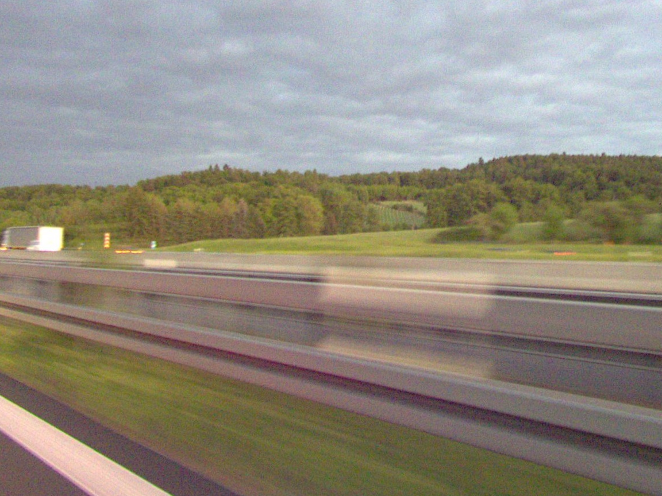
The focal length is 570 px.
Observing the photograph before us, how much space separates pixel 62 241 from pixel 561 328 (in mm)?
81379

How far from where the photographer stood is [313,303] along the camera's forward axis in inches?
617

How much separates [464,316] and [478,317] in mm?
384

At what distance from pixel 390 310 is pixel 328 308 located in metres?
1.67

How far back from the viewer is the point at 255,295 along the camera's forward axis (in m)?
18.5

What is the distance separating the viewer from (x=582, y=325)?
10.5 m

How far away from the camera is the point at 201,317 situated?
1328cm

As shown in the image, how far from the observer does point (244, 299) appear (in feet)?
56.8

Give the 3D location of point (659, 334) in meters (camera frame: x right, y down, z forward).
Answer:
(5.60, 1.44, 9.27)

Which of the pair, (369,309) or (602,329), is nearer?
(602,329)

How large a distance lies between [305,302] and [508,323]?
21.1 feet

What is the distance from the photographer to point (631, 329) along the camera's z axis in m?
9.86

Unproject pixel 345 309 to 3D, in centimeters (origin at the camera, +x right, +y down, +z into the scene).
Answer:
(38, 147, 1420)

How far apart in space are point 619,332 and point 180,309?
778 cm

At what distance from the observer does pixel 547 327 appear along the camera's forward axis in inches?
413

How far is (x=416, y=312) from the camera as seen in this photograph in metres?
13.3

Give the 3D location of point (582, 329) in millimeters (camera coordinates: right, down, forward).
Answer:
(4677, 1468, 10259)

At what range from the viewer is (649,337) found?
9254mm

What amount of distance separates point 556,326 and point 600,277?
818 cm

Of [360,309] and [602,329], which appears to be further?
[360,309]
